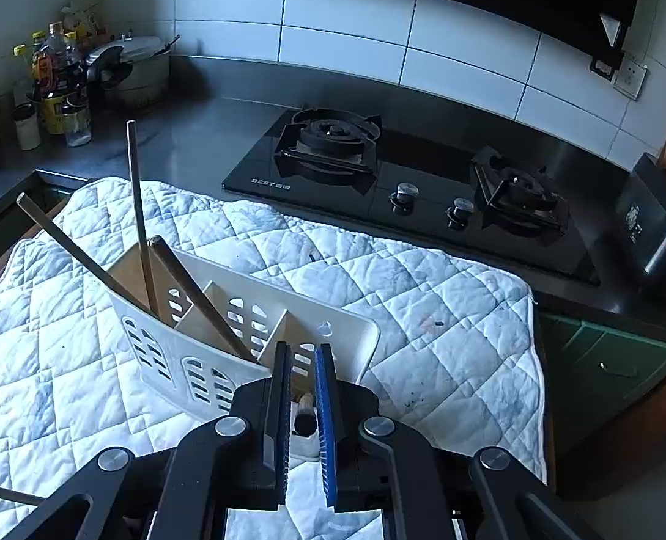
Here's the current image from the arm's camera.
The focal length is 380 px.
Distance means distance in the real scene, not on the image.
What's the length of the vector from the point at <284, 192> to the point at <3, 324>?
48.5 cm
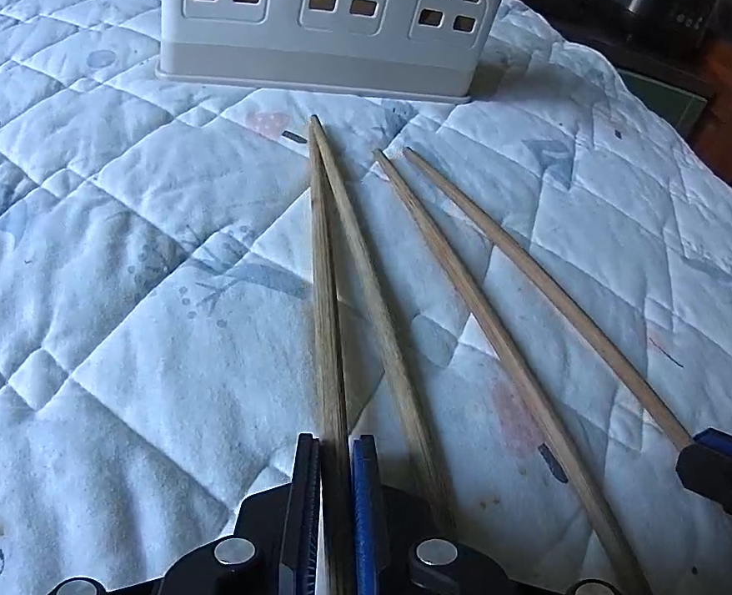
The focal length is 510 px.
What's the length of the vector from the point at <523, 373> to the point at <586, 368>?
3.3 cm
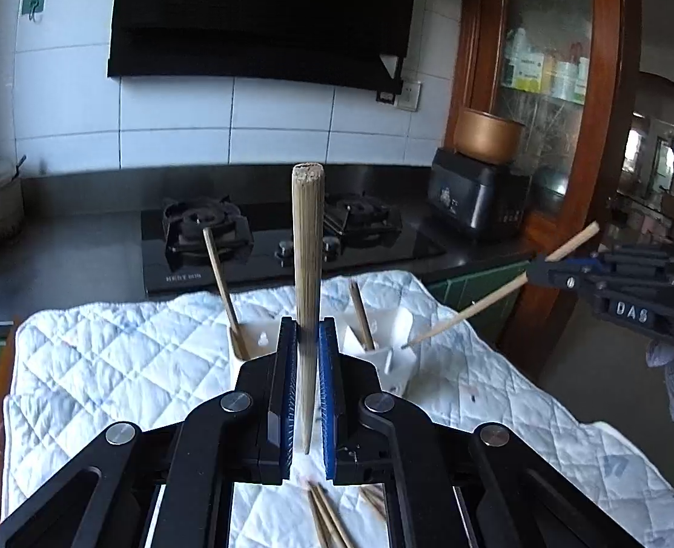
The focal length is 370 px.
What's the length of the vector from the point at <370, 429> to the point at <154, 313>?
55.6 cm
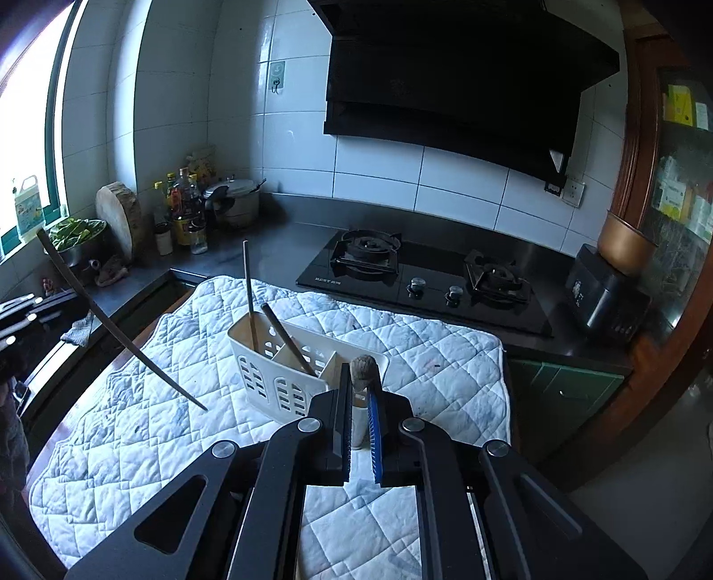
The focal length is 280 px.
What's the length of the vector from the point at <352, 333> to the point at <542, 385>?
57.1 cm
